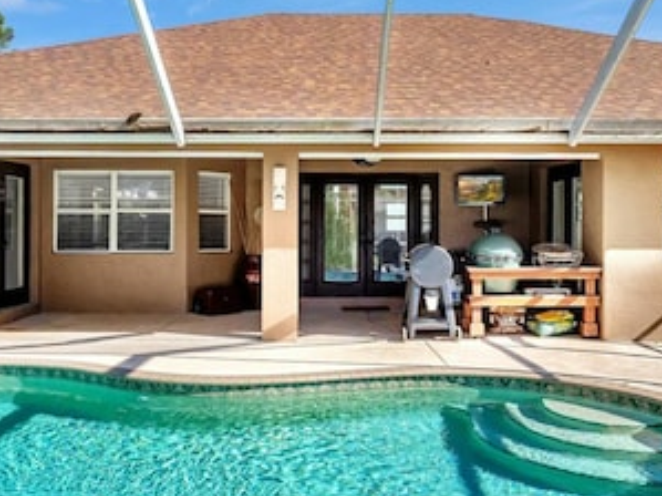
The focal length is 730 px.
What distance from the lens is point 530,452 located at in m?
6.08

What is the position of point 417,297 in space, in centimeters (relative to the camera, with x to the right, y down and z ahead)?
(122, 69, 1020)

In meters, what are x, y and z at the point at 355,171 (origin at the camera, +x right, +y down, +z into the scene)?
(0.48, -1.49, 14.03)

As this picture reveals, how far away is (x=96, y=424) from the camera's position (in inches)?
276

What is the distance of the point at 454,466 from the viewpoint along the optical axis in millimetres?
5929

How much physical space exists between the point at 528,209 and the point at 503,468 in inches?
339

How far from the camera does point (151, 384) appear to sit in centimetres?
766

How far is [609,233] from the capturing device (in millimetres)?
10026

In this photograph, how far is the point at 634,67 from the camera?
11.4 meters

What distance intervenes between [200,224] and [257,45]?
345 cm

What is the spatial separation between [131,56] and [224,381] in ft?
23.3

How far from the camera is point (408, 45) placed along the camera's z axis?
13131 millimetres

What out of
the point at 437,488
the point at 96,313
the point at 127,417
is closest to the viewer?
the point at 437,488

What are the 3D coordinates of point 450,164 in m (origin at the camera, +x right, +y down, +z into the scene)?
(2.28, -1.59, 13.74)

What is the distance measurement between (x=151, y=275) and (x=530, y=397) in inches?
288

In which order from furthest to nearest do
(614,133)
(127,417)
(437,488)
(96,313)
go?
(96,313) > (614,133) > (127,417) > (437,488)

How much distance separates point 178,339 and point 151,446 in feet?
12.1

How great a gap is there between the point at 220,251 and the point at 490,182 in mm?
5185

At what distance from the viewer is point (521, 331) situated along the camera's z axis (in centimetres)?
1051

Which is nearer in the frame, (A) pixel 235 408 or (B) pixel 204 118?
(A) pixel 235 408

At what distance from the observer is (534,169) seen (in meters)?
13.5

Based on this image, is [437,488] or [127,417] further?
[127,417]

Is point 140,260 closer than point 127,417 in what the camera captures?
No
